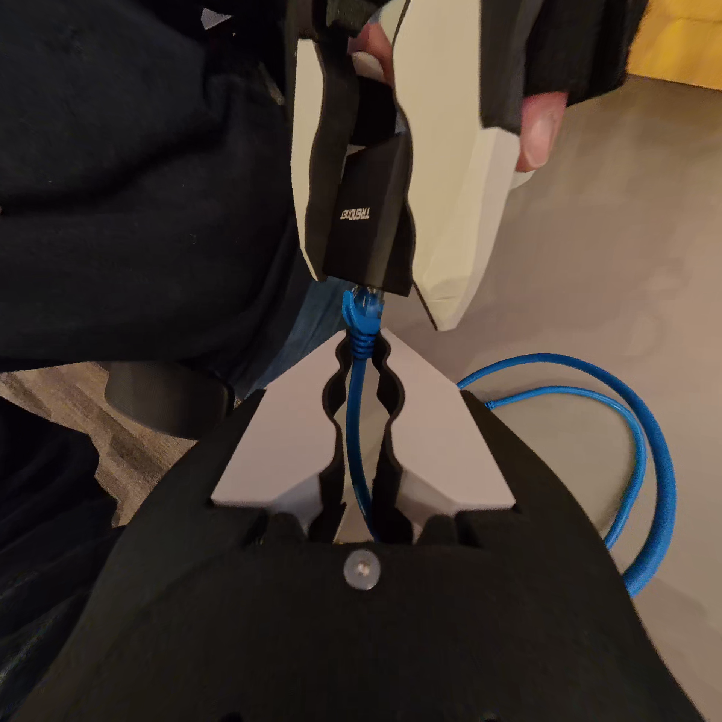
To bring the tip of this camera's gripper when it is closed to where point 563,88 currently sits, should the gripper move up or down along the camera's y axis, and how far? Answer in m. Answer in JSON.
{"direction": "up", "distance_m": 0.058}

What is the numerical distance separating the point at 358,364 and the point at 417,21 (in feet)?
0.34

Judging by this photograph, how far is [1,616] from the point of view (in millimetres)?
141

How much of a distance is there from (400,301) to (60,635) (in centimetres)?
32.3

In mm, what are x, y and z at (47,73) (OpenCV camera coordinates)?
(-196, -181, 190)

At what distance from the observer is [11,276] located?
0.21 meters

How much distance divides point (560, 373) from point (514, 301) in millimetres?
75

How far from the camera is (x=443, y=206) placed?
82 mm

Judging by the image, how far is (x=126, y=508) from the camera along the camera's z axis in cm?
151.1

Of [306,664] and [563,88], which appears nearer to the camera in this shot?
[306,664]

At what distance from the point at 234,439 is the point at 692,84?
422 millimetres

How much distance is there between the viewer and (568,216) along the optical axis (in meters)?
0.27

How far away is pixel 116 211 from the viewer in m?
0.24

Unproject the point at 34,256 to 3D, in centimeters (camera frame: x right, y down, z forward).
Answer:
(-22.9, -7.3, 21.2)

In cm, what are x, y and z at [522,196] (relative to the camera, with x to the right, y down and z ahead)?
(15.5, -15.8, 29.2)

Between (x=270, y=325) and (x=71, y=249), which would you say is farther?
(x=270, y=325)

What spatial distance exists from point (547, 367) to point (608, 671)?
0.860ft

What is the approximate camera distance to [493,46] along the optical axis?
0.06m

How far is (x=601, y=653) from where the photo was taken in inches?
1.63

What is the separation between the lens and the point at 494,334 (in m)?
0.29

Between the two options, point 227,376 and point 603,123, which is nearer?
point 603,123

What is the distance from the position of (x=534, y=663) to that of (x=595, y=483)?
264 millimetres

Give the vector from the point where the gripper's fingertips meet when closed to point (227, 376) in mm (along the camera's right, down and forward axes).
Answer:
(-193, 37, 284)

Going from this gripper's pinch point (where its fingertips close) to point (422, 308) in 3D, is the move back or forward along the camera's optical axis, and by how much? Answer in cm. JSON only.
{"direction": "forward", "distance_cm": 16.6}

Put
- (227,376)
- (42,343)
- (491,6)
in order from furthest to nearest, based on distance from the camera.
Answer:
(227,376)
(42,343)
(491,6)

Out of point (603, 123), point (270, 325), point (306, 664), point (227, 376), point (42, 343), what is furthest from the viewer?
point (227, 376)

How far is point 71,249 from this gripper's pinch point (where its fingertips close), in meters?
0.24
